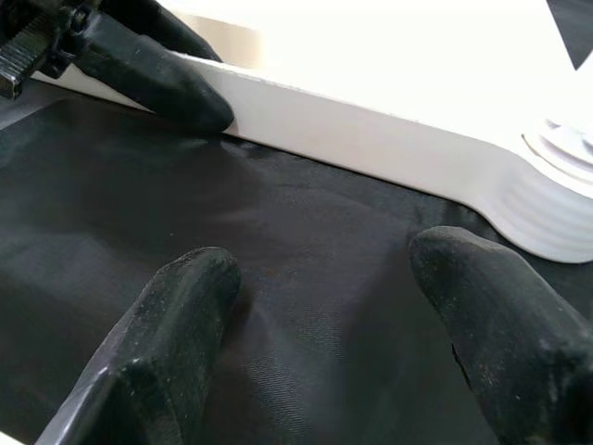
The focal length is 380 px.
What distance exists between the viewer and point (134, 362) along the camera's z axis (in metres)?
0.057

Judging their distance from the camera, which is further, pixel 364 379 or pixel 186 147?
pixel 186 147

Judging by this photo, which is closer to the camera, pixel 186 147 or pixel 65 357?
pixel 65 357

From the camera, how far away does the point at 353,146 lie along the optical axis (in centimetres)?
14.9

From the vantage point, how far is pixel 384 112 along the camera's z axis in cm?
13.4

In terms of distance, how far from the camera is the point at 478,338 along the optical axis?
0.232ft

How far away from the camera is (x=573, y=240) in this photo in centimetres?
12.1

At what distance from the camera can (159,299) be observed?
0.069m

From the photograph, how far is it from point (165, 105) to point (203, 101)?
0.015m

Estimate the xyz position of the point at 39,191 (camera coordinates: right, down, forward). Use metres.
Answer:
(-0.102, -0.010, 0.148)

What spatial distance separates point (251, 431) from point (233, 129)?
119 mm

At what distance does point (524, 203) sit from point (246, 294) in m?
0.096

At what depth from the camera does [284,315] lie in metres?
0.113

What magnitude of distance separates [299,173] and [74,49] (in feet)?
0.299

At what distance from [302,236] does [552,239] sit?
8.4 cm

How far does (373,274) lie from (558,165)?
0.065 m

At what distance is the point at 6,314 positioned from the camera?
0.358ft

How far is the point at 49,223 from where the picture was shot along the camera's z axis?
137 millimetres

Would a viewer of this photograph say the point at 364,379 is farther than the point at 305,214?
No

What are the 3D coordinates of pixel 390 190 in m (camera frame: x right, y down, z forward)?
(0.038, -0.011, 0.153)

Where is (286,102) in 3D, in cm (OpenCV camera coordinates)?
(-0.4, -4.5, 14.7)

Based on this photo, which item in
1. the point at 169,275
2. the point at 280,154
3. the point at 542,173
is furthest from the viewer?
the point at 280,154

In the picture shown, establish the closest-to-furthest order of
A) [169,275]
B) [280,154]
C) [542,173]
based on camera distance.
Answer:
[169,275]
[542,173]
[280,154]
